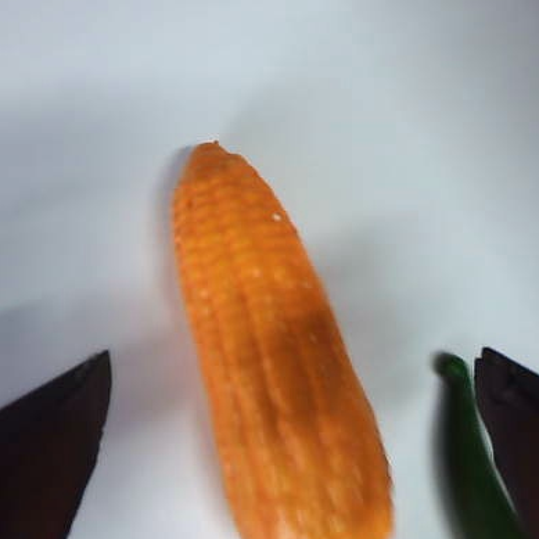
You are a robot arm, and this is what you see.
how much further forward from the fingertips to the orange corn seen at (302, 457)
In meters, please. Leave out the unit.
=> 0.027
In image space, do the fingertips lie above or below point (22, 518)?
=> above
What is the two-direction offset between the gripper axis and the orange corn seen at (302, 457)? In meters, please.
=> right 0.002; down 0.044
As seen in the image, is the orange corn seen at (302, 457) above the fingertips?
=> no
